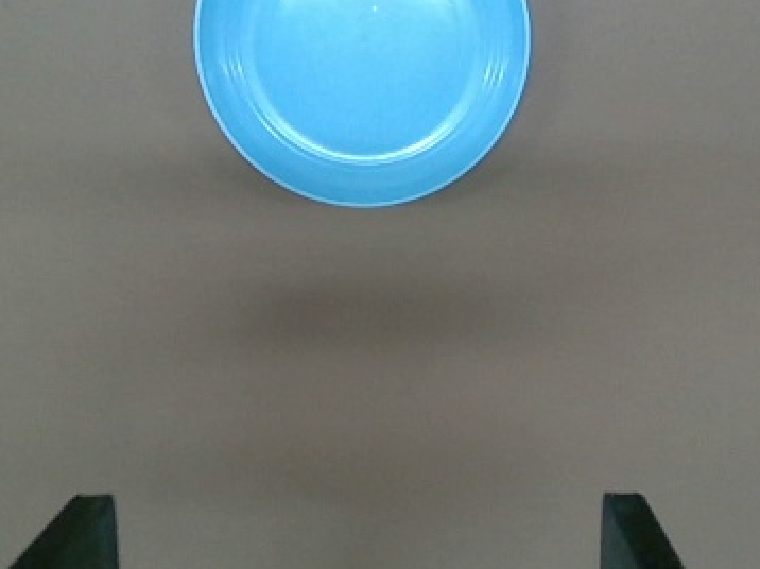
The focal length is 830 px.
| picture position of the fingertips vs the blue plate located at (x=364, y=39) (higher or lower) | lower |
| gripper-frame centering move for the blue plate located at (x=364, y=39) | 1 in left, then 5 in up |
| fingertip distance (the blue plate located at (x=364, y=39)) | 15 in |
